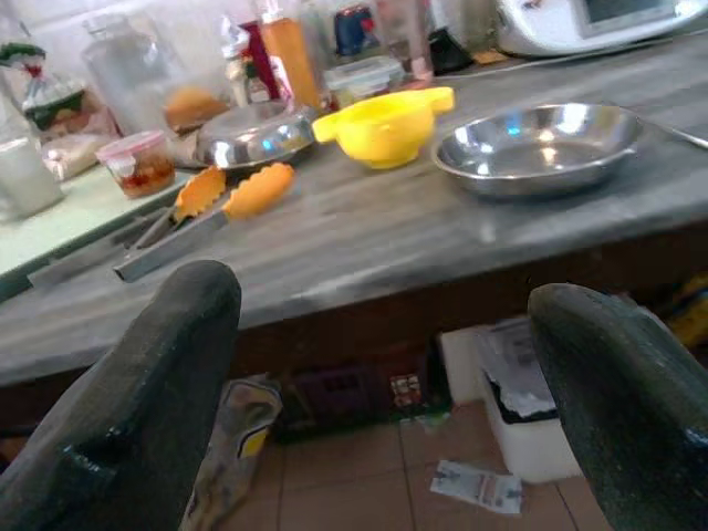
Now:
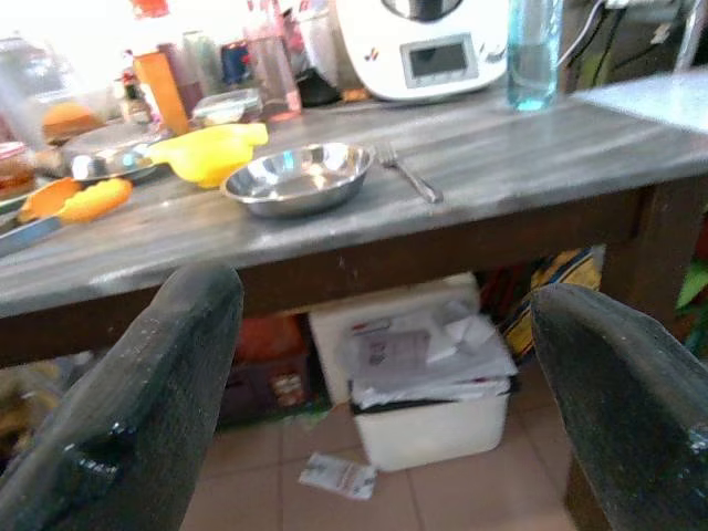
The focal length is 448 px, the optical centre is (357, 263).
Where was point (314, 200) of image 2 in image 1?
[588, 173]
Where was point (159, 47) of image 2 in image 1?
[281, 14]
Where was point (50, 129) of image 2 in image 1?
[174, 117]
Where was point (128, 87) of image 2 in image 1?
[247, 65]
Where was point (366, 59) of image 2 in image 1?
[526, 6]
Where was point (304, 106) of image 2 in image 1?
[436, 74]
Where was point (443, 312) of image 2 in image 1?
hidden
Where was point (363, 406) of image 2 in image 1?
[521, 414]
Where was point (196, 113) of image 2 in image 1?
[330, 86]
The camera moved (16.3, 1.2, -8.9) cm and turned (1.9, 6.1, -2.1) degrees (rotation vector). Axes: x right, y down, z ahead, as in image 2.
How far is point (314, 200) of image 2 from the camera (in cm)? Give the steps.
Same point in image 1: (588, 173)
Lens distortion: small
Without the rotation = (588, 173) rotated by (-1.9, -6.1, 2.1) degrees = (532, 199)
Shift in x = 532 - 314 = 218 px
Pixels from centre = 532 - 357 = 175 px
Depth = (focal length · move right - pixels from centre · move ahead) / shift = (448 · 16.3 - 175 · (-8.9)) / 218 = (7302.4 - (-1557.5)) / 218 = 8859.9 / 218 = 40.6 cm
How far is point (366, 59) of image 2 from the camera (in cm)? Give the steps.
Same point in image 1: (526, 6)
Lens distortion: small
Without the rotation = (526, 6) rotated by (-1.9, -6.1, 2.1) degrees = (479, 39)
Shift in x = 479 - 366 = 113 px
Pixels from centre = 479 - 357 = 122 px
Depth = (focal length · move right - pixels from centre · move ahead) / shift = (448 · 16.3 - 122 · (-8.9)) / 113 = (7302.4 - (-1085.8)) / 113 = 8388.2 / 113 = 74.2 cm
